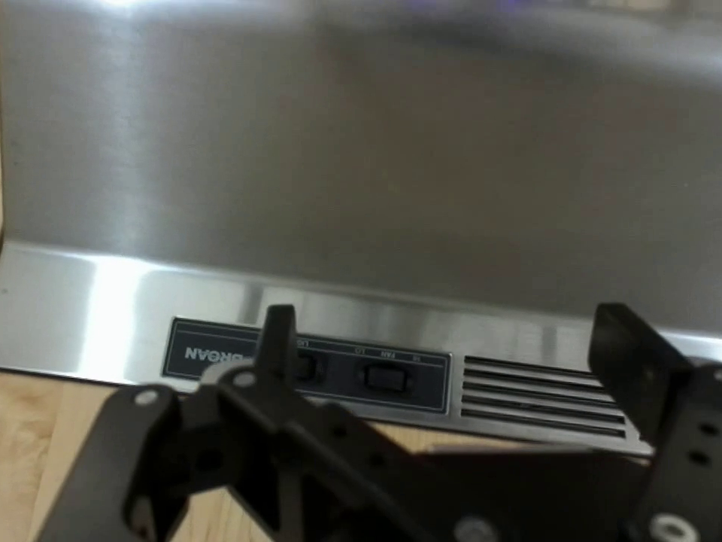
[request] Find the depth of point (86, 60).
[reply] Maybe 18.9 centimetres.
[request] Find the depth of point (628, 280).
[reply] Maybe 26.0 centimetres.
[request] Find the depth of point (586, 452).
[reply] Maybe 9.8 centimetres.
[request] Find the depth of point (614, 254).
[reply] Maybe 24.8 centimetres.
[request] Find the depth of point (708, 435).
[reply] Maybe 9.3 centimetres.
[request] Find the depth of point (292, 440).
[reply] Maybe 9.0 centimetres.
